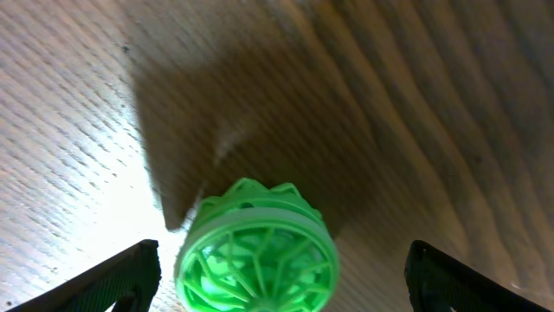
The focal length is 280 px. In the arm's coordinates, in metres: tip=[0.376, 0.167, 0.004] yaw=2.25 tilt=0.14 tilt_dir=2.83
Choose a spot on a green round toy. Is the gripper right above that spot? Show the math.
Green round toy: pixel (256, 265)
Going straight down, the gripper lands at: (276, 256)
Gap right in the image ≈ -0.008 m
Gap up in the image ≈ 0.006 m (as if seen from straight overhead; perspective puts the point's pixel below the landing spot)
Image right, in the arm's axes = (cos(yaw), sin(yaw)) = (cos(2.25), sin(2.25)) = (-0.628, 0.778)
Image up, in the arm's axes = (-sin(yaw), cos(yaw)) = (-0.778, -0.628)
Move = gap right * image right + gap up * image up = -0.008 * (-0.628, 0.778) + 0.006 * (-0.778, -0.628) = (0.000, -0.010) m
Target = tip + move = (0.376, 0.167) + (0.000, -0.010) = (0.376, 0.157) m
Length of the move = sqrt(0.000^2 + (-0.010)^2) = 0.010 m
Lined up (within 0.02 m)? 0.010 < 0.02, so yes
